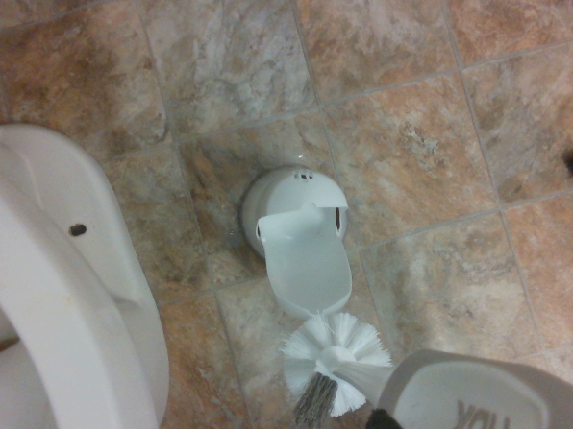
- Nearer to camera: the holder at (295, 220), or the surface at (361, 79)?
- The holder at (295, 220), by the look of it.
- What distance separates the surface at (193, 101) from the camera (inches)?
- About 29.7 inches from the camera.
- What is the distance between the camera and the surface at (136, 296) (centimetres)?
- Close to 71.2 centimetres.
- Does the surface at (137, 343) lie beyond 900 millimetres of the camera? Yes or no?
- No
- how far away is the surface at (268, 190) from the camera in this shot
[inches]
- 24.2 inches, roughly.
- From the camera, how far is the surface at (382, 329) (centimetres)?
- Somewhere near 75.0 centimetres.
